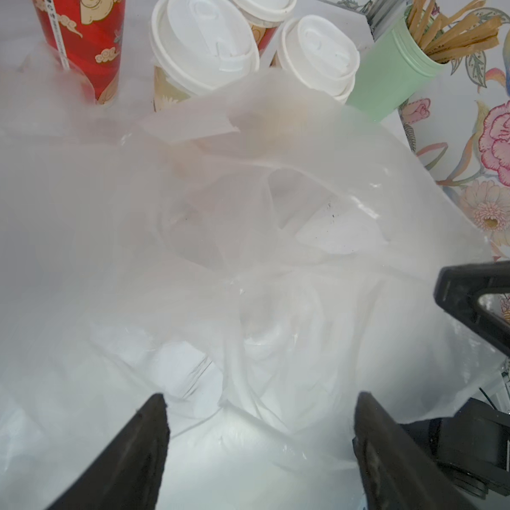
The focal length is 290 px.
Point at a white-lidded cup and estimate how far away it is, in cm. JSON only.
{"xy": [318, 54], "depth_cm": 27.0}
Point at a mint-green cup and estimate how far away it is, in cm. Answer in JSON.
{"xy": [395, 69], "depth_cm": 43.6}
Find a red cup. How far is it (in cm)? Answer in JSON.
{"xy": [83, 34], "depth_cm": 25.3}
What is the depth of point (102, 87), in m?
0.317
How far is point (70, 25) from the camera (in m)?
0.244
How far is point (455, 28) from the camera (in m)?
0.377
